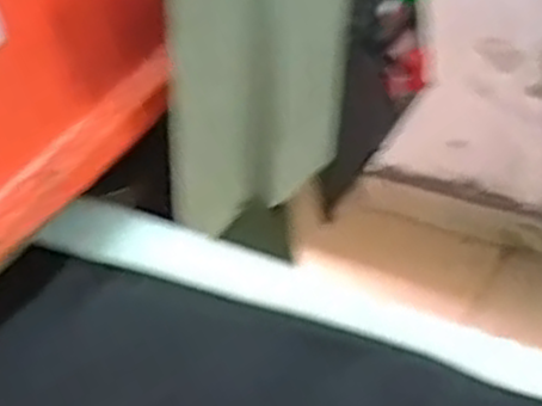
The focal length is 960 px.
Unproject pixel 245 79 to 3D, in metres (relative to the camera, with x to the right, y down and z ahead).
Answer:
(-0.020, -0.097, 0.747)

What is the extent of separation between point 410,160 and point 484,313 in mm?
371

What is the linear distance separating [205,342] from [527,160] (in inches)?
61.64

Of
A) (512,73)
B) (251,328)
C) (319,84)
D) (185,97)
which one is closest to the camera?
(251,328)

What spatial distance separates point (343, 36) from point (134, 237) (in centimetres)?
25.1

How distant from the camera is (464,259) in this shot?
2095mm

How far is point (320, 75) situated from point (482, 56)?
1039 millimetres

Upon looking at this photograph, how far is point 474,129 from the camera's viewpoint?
208.6 cm

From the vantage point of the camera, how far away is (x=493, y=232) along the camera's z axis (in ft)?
6.772

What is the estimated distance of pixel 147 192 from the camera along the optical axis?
2.448 ft

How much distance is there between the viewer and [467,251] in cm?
209.0

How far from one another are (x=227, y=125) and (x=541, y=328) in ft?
4.758

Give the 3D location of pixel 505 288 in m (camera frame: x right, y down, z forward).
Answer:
(0.501, 0.181, 2.081)

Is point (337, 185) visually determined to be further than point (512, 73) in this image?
No

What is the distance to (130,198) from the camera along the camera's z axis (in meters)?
0.753

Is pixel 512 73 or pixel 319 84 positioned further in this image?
pixel 512 73

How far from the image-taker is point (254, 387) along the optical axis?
556 mm

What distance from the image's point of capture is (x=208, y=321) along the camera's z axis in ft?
2.021

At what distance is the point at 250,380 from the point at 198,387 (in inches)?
1.30

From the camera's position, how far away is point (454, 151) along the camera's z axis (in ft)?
7.029

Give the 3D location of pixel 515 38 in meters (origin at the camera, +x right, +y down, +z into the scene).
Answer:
(0.428, -0.288, 1.676)

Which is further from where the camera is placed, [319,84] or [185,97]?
[319,84]

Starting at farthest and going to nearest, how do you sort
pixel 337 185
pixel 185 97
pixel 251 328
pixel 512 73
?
pixel 512 73, pixel 337 185, pixel 185 97, pixel 251 328
